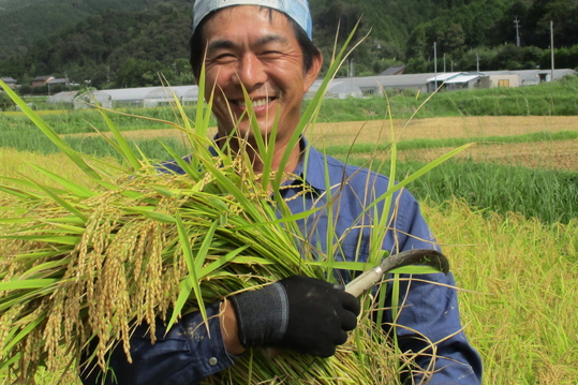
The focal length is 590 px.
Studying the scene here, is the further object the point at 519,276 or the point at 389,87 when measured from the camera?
the point at 389,87

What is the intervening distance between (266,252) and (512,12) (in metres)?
89.8

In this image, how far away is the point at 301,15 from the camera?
1.56m

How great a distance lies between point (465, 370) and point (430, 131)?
60.5 feet

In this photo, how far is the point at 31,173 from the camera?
21.6 ft

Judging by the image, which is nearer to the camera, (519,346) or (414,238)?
(414,238)

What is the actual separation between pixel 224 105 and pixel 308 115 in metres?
0.37

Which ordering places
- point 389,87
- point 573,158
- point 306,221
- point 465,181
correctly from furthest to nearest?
point 389,87 > point 573,158 > point 465,181 > point 306,221

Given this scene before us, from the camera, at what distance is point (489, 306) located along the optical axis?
3.40m

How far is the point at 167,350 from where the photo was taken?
3.40 feet

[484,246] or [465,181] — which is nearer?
[484,246]

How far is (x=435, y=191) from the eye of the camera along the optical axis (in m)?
6.91

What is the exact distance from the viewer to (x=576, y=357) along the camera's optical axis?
2.78 m

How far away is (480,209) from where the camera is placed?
5.94 meters

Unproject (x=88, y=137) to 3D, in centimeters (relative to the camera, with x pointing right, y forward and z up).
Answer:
(-530, 1508, 144)

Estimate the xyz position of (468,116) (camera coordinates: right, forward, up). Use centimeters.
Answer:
(738, 2554, 322)

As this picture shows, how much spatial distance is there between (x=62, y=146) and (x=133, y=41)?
7703 cm

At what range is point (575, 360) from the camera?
2.81 m

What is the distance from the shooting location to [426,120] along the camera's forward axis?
2635 cm

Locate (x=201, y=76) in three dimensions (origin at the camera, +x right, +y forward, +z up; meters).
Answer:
(-0.23, 1.49, 0.30)

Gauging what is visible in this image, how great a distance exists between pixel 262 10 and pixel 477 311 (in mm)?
2328

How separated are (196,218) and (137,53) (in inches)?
2874

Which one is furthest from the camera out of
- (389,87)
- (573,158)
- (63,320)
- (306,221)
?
(389,87)
